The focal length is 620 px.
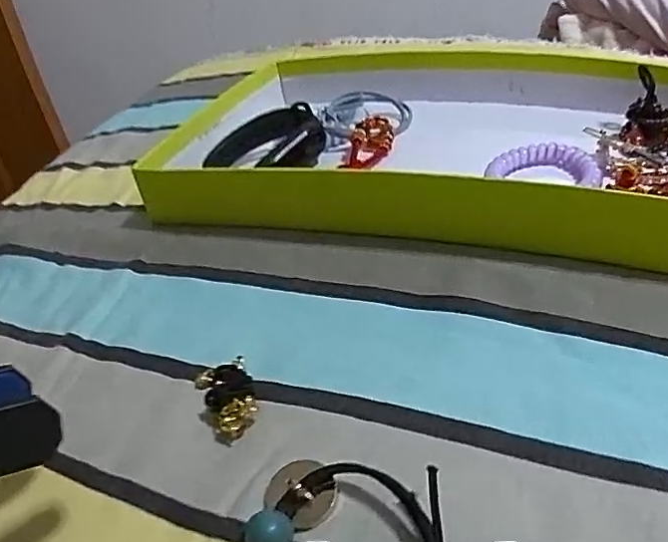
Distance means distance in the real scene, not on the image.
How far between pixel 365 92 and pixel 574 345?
0.248 meters

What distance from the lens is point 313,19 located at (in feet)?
4.215

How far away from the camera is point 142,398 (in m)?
0.216

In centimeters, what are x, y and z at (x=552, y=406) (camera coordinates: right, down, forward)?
(6.5, 3.9, 17.1)

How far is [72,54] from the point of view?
4.219 feet

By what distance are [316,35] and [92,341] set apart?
119.7 centimetres

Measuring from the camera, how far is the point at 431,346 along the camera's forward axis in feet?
0.665

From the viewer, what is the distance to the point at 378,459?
0.560ft

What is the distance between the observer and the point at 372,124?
32.0cm

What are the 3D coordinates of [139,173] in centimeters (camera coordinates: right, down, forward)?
(-9.8, -5.2, 29.7)

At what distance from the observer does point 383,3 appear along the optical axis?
4.162ft

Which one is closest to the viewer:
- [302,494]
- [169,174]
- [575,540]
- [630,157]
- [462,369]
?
[575,540]

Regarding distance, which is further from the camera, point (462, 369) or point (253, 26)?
point (253, 26)

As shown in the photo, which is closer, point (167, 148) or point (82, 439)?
point (82, 439)

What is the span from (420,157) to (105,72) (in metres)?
1.243

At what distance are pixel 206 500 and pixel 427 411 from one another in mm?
73

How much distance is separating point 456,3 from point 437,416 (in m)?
1.293

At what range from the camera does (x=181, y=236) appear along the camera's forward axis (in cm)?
30.0

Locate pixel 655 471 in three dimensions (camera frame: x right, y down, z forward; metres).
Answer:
(0.088, 0.052, 0.145)

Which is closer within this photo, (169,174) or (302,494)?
(302,494)

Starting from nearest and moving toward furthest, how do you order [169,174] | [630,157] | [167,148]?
[630,157]
[169,174]
[167,148]

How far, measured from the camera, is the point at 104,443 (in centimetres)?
20.2

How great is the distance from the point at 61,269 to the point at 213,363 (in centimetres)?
14.1
